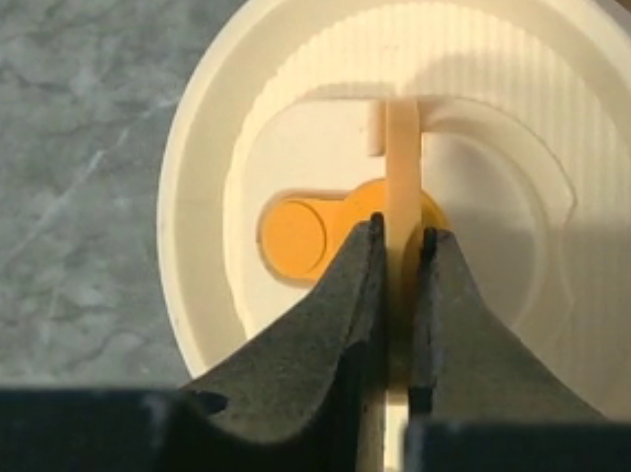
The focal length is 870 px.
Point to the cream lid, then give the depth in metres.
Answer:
[497,118], 0.154 metres

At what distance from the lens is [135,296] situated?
359 mm

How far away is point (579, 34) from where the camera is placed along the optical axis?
0.145 meters

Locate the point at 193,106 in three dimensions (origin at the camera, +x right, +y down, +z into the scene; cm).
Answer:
(-2.4, -2.6, 17.8)

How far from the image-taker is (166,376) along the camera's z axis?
0.357 meters

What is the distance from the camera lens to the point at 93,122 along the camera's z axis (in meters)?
0.357

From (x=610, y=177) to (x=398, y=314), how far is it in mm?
66

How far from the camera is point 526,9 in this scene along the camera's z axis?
14.9cm

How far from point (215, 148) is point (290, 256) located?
31 mm

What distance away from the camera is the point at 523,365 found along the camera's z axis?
87 millimetres

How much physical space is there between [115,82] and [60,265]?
8.1cm

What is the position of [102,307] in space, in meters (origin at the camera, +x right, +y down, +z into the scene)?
(-0.084, 0.028, 0.369)

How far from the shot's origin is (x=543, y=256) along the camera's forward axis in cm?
15.2

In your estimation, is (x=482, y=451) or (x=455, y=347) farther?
(x=455, y=347)

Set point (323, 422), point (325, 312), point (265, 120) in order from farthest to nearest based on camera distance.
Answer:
1. point (265, 120)
2. point (325, 312)
3. point (323, 422)

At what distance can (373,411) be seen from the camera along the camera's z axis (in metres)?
0.079

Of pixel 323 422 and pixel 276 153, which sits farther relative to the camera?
pixel 276 153

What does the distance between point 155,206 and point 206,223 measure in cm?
16.9
